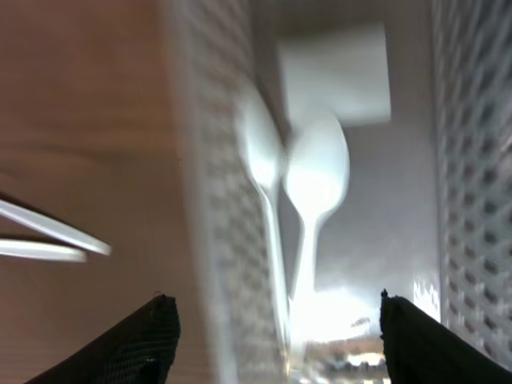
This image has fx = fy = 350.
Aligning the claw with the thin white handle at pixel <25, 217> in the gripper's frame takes 18 centimeters to the left and 5 centimeters down.
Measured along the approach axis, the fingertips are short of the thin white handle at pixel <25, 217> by 14 centimeters.
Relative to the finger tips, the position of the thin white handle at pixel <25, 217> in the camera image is higher.
